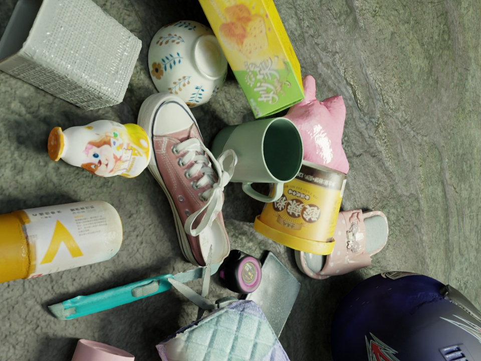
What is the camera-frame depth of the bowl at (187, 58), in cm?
59.5
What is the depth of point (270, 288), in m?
0.70
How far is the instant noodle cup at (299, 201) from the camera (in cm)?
66.4
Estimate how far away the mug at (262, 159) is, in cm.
63.0
